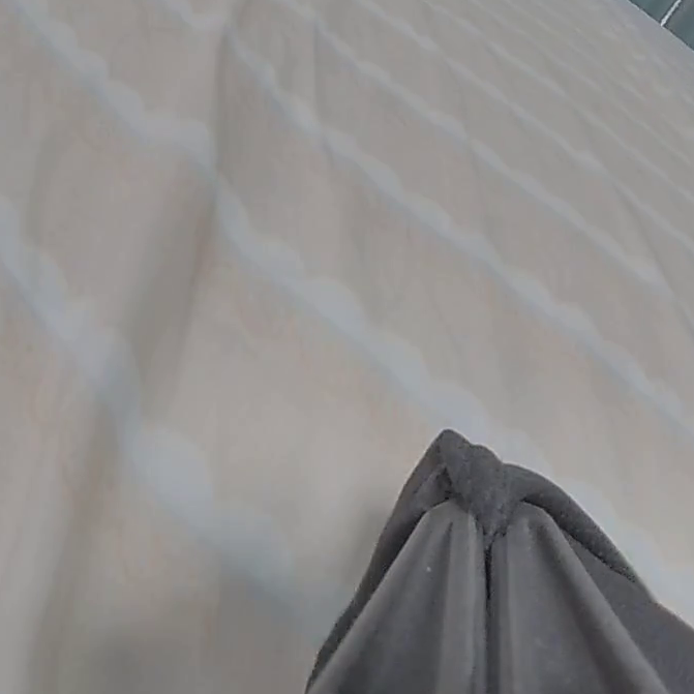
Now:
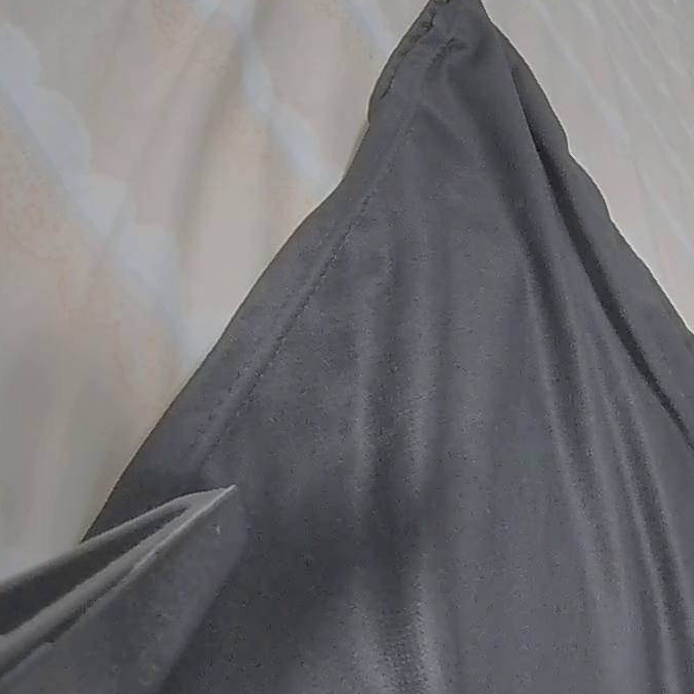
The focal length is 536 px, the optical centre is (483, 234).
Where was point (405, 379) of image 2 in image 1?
out of view
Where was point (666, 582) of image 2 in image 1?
out of view
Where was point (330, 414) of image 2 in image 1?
out of view
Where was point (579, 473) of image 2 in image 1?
out of view
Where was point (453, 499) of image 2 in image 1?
out of view
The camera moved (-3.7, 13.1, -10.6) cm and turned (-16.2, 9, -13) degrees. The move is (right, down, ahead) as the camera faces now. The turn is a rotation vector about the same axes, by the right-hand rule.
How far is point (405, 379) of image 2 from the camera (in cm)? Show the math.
Same point in image 1: out of view, so can't triangulate
Depth: about 17.2 cm
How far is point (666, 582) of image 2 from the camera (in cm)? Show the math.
Same point in image 1: out of view, so can't triangulate
Depth: about 23.6 cm
